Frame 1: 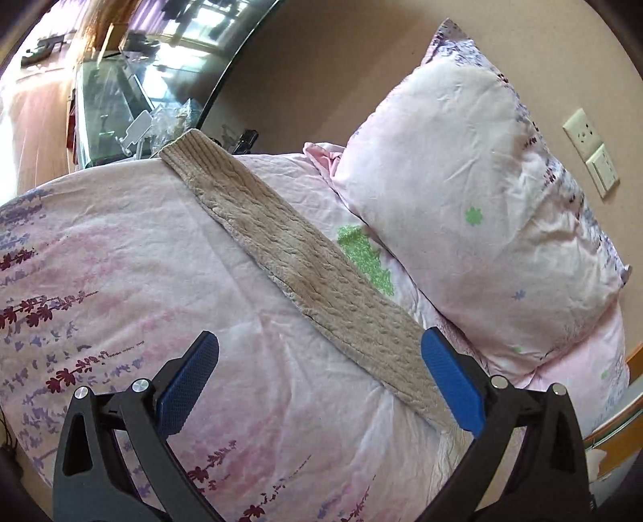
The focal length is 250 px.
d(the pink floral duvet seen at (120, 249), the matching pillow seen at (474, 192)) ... 35.1 centimetres
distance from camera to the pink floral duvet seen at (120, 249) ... 11.7 centimetres
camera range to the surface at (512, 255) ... 24.8 centimetres
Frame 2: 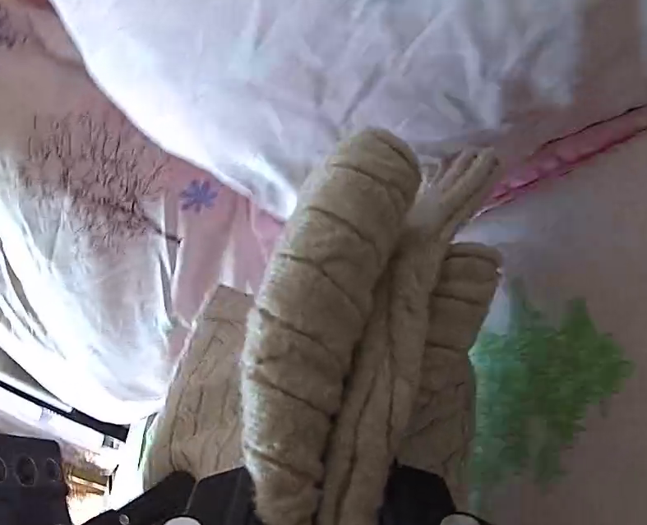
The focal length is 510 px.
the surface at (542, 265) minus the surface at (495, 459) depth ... 3.0 centimetres
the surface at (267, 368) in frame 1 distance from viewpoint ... 14.1 centimetres
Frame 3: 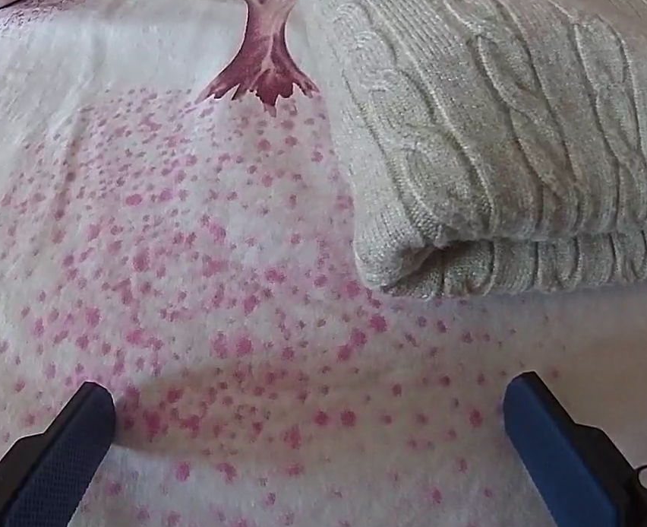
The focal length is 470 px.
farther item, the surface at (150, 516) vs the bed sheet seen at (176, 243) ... The bed sheet seen at (176, 243)
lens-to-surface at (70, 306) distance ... 12.1 centimetres
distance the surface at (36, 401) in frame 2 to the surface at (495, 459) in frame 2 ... 105.6 centimetres
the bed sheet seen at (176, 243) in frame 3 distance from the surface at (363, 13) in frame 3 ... 8.4 centimetres
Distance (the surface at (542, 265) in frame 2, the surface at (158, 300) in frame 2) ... 30.5 centimetres
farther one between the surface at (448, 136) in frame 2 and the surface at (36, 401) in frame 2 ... The surface at (36, 401) in frame 2
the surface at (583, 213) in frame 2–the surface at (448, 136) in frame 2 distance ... 7.5 centimetres
